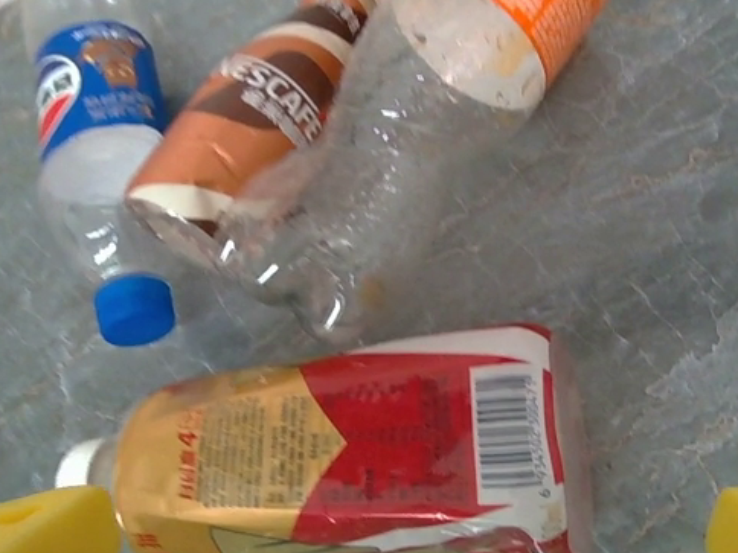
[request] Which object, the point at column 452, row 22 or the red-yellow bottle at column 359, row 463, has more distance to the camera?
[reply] I'd go with the point at column 452, row 22.
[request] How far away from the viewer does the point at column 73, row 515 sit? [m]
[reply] I'd estimate 0.085 m.
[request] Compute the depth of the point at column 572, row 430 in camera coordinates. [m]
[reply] Its depth is about 0.161 m.
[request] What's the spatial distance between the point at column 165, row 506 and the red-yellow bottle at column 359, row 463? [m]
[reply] I'd say 0.063 m.
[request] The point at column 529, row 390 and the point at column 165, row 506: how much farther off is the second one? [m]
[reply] Approximately 0.031 m.
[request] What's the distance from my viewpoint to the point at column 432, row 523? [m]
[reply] Looks like 0.144 m.
